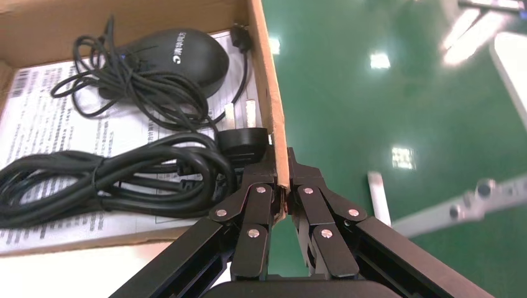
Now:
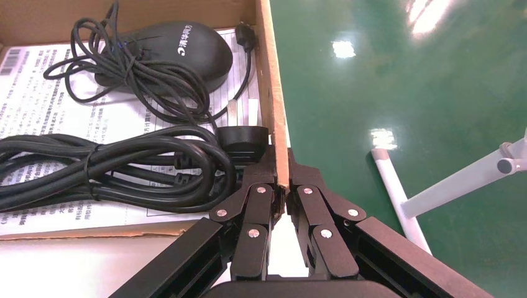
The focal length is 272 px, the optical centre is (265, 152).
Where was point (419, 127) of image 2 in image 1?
[419, 160]
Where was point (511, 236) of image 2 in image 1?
[483, 274]
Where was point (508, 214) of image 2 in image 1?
[486, 254]
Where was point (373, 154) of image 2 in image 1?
[369, 180]
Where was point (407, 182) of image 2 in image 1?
[395, 208]
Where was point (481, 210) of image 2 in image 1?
[460, 246]
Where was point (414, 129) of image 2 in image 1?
[413, 161]
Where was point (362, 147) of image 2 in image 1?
[360, 170]
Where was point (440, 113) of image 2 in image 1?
[442, 150]
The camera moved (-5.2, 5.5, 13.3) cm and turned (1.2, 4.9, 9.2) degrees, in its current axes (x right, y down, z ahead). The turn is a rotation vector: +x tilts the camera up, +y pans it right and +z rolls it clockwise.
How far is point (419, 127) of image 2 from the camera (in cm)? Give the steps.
Same point in image 1: (419, 160)
Lens distortion: small
Without the rotation = (419, 160) rotated by (-1.2, -4.9, -9.2) degrees = (389, 143)
Parallax in x = 389 - 419 = -30 px
Pixels from centre = 389 - 265 = 124 px
Depth = (focal length · move right - pixels from centre · move ahead) / parallax = (272 · (-5.2) - 124 · 13.3) / (-30) = (-1414.4 - 1649.2) / (-30) = -3063.6 / (-30) = 102.1 cm
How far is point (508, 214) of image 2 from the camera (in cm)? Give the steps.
Same point in image 1: (486, 254)
Lens distortion: small
Without the rotation = (486, 254) rotated by (-1.2, -4.9, -9.2) degrees = (464, 221)
Parallax in x = 464 - 508 = -44 px
Pixels from centre = 464 - 265 = 199 px
Depth = (focal length · move right - pixels from centre · move ahead) / parallax = (272 · (-5.2) - 199 · 13.3) / (-44) = (-1414.4 - 2646.7) / (-44) = -4061.1 / (-44) = 92.3 cm
